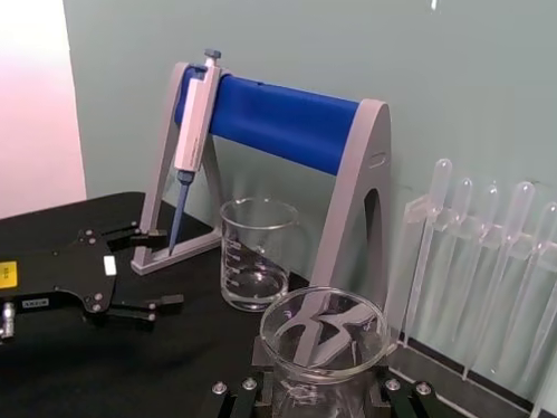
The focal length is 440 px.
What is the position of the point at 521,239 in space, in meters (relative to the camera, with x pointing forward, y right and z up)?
(0.347, 0.198, -0.025)

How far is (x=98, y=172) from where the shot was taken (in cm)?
102.3

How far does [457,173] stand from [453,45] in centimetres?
12.1

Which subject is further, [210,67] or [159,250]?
[159,250]

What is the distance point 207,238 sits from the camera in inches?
26.74

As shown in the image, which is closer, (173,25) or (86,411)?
(86,411)

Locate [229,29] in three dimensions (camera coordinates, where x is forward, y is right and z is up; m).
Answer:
(0.605, -0.067, 0.246)

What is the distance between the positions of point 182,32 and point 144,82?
147 millimetres

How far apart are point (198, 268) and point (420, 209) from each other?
1.103 ft

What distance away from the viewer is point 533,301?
15.86 inches

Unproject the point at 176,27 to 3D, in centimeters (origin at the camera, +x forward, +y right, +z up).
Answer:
(68.5, -15.6, 28.0)

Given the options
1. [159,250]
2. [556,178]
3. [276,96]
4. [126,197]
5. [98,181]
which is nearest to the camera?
[556,178]

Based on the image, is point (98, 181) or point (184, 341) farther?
point (98, 181)

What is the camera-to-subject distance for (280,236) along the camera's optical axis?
50.4 centimetres

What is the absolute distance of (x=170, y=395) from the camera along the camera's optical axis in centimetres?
40.8

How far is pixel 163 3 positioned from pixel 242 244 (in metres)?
0.43

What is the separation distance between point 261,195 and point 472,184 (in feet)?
1.10

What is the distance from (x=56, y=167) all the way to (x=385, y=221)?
85.8 centimetres

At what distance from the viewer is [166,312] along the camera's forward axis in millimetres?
372

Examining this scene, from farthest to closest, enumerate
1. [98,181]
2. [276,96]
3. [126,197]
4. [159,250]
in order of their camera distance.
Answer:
[98,181] → [126,197] → [159,250] → [276,96]

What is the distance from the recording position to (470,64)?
0.39m

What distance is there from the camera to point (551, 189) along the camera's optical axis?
370 mm

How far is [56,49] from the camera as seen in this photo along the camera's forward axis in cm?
94.6
